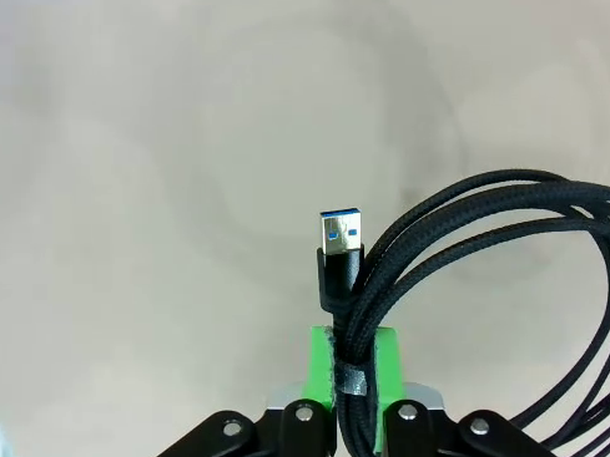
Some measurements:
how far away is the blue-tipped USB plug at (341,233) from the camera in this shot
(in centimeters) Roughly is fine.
Roughly 14cm

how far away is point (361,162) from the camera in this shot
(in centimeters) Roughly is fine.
Roughly 23cm

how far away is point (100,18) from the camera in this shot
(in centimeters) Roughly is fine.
Roughly 20cm

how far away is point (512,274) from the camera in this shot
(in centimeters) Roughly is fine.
Roughly 25cm

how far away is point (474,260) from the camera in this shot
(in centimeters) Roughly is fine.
Roughly 25cm

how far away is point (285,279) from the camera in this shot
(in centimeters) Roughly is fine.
Roughly 25cm

